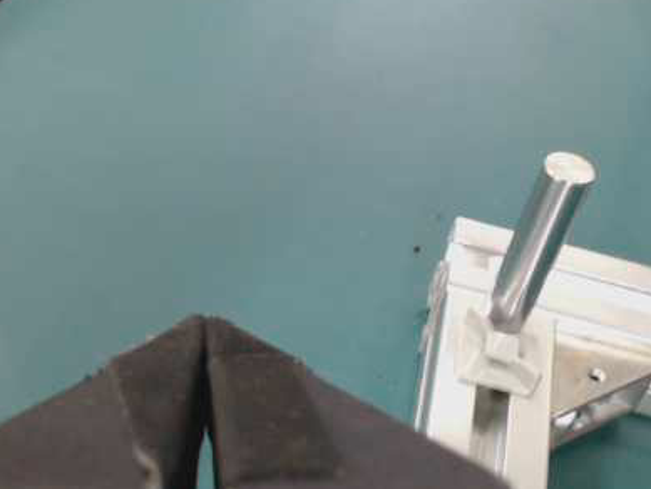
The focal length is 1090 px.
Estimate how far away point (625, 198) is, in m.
0.37
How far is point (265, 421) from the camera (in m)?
0.10
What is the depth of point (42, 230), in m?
0.32
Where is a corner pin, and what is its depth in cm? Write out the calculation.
Position in the image: (543, 240)
Edge pixels: (514, 230), (559, 252)
Size in the image = √((559 − 514)² + (252 − 230)²) = 50 px
Physical size ≈ 1.1 cm
Depth = focal length × physical size / size in the image = 1090 × 1.1 / 50 = 24.0 cm
